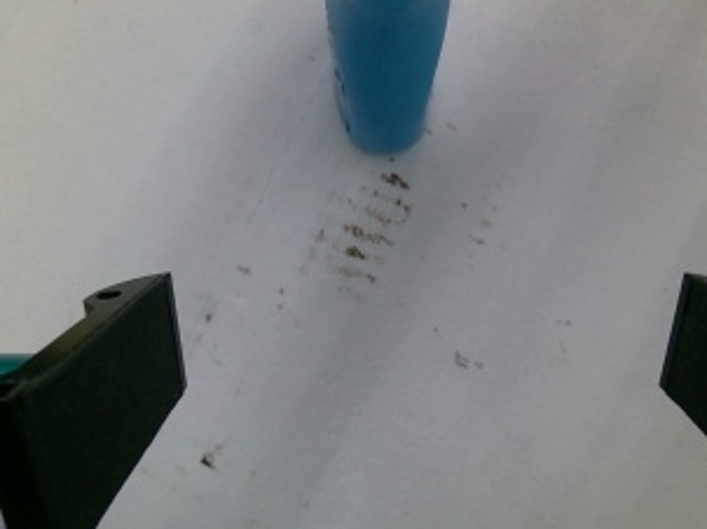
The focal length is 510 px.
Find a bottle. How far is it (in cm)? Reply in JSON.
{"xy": [385, 31], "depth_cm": 17.4}
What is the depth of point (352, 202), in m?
0.279
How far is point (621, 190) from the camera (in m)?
0.278
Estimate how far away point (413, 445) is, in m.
0.267
